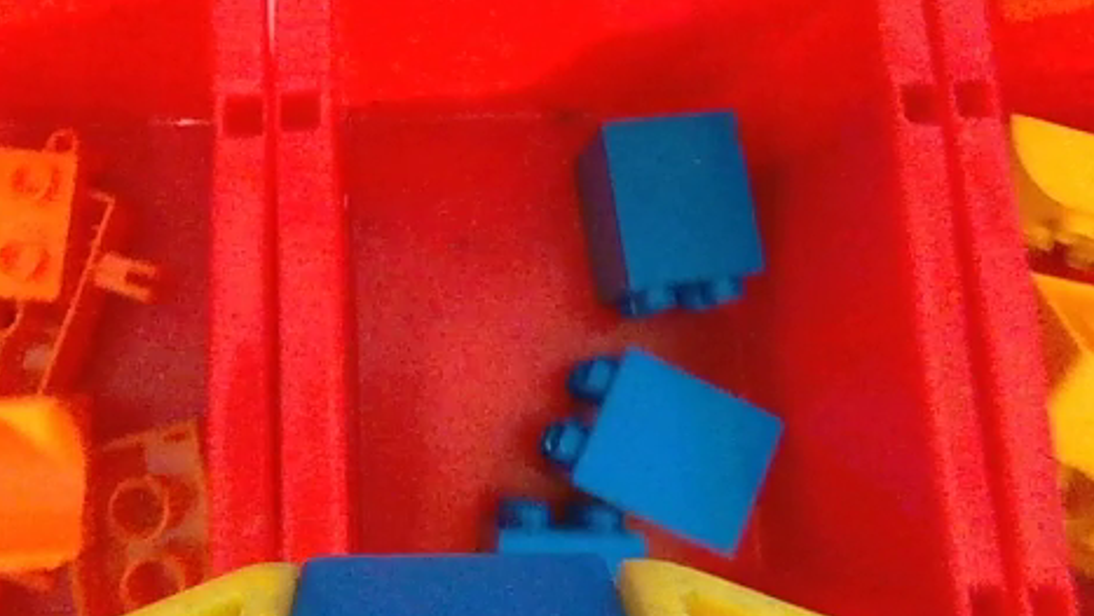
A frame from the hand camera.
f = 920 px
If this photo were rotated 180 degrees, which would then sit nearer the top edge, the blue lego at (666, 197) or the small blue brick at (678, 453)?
the small blue brick
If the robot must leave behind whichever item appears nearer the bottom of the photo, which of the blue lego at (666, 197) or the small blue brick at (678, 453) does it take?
the blue lego
